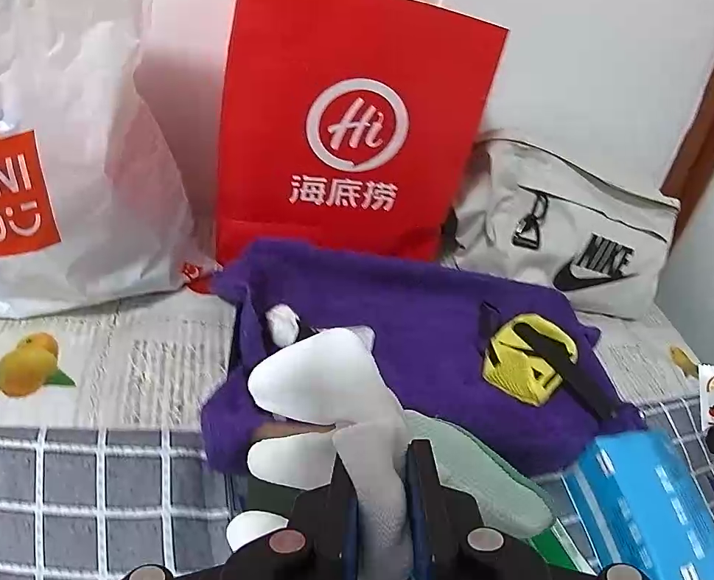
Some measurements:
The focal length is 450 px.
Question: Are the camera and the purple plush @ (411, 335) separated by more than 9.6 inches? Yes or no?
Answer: yes

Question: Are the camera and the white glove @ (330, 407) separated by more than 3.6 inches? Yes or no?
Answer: yes

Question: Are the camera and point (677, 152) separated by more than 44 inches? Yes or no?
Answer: no

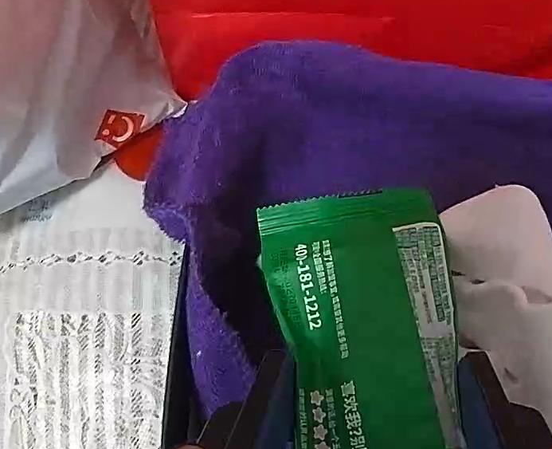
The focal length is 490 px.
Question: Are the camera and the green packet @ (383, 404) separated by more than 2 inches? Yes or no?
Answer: yes

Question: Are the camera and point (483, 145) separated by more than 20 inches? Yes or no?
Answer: no

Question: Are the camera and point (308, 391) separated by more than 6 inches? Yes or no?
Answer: no

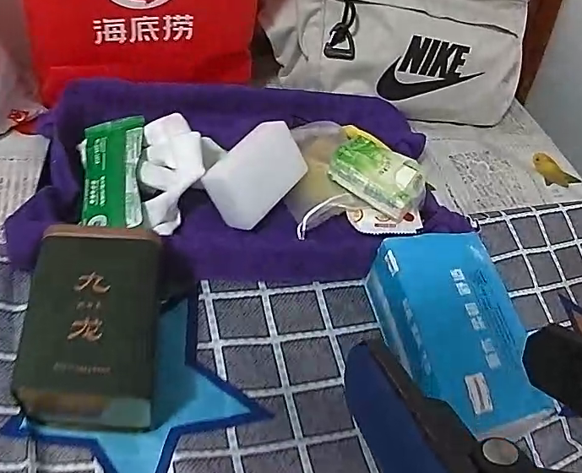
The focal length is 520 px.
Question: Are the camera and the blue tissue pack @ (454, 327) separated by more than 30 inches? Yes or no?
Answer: no

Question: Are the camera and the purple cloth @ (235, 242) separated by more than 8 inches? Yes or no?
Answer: yes

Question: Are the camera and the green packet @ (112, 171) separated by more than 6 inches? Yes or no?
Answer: yes

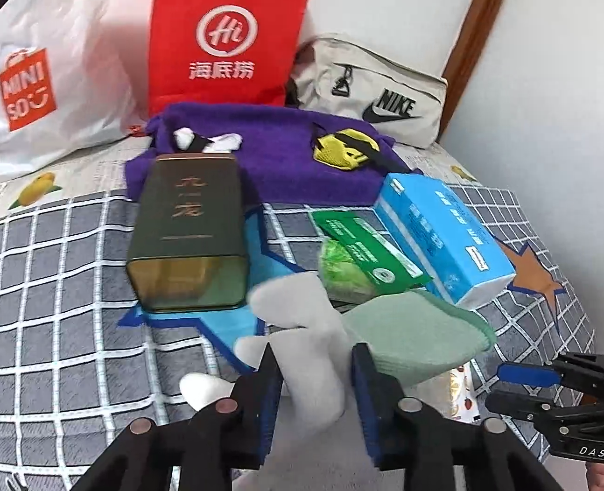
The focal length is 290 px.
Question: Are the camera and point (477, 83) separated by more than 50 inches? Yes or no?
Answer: no

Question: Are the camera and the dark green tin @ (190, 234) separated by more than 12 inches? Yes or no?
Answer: no

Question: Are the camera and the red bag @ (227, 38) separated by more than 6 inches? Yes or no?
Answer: yes

